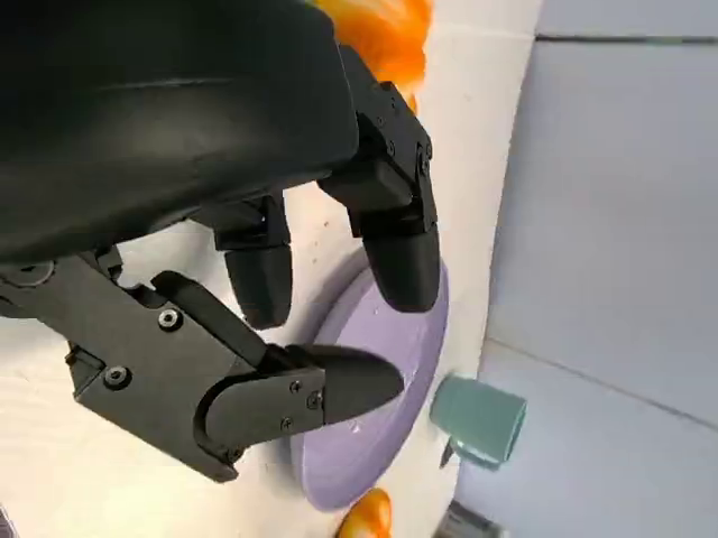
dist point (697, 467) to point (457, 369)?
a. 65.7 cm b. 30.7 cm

b.

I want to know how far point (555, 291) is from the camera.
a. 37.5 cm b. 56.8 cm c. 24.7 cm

b.

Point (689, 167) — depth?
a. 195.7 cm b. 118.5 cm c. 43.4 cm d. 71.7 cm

c.

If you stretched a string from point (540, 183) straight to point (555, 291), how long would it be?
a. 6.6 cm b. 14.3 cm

b.

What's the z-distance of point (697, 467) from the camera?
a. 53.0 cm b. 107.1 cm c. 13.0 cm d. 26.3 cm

a.

